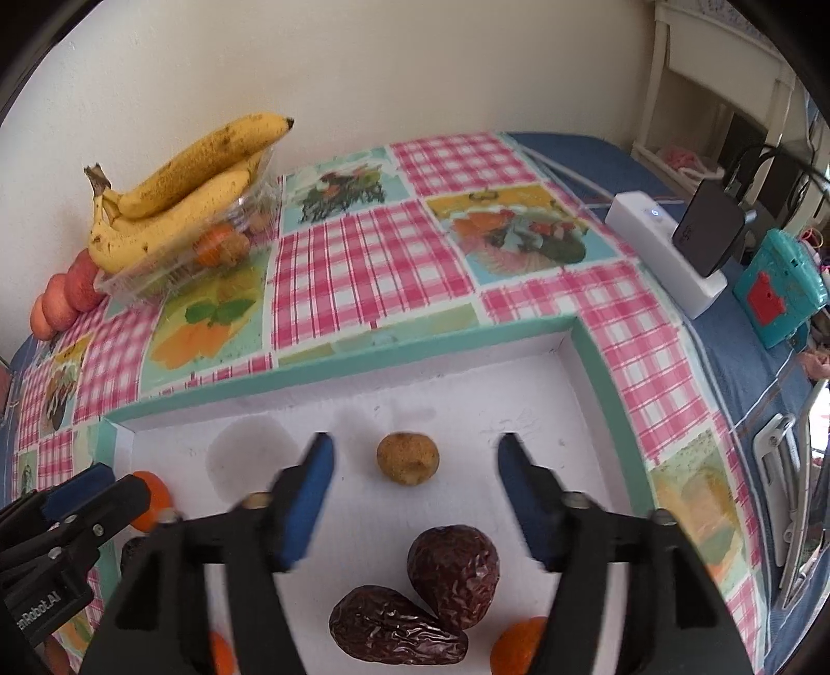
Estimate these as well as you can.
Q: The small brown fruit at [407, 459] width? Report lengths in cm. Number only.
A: 2.6
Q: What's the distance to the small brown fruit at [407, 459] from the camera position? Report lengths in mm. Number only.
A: 118
